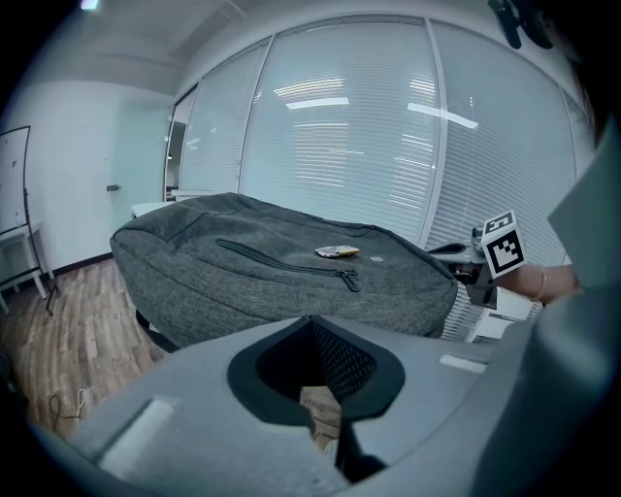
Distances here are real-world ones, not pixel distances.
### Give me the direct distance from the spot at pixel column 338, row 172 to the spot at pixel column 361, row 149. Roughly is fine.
Approximately 6 inches.

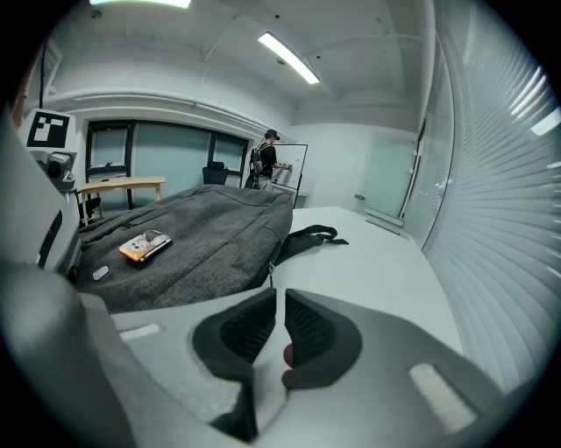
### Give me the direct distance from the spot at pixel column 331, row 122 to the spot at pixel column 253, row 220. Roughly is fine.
Approximately 141 inches.

